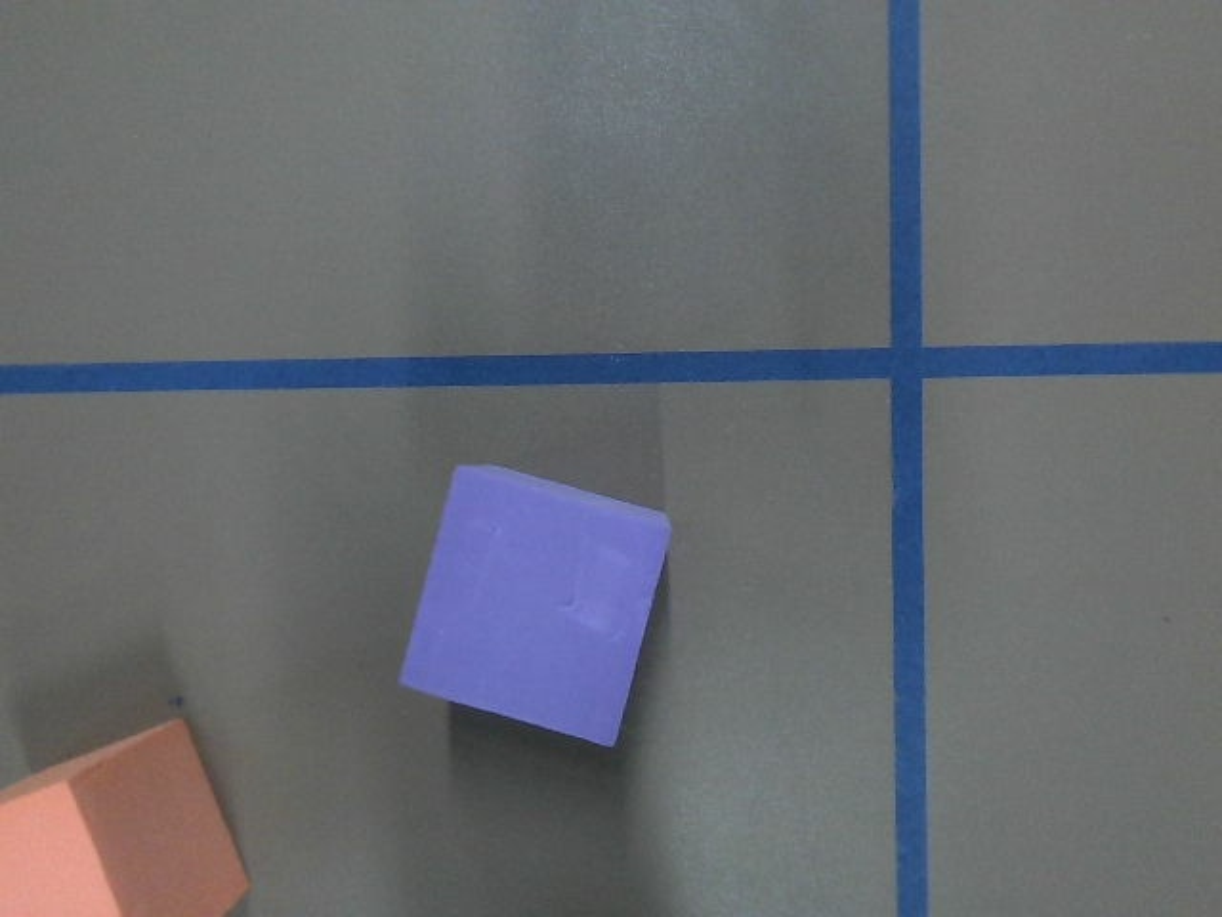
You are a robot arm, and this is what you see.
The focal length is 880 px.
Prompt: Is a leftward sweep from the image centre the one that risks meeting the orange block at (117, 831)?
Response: Yes.

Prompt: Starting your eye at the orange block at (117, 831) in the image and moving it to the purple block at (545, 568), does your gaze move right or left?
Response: Right.

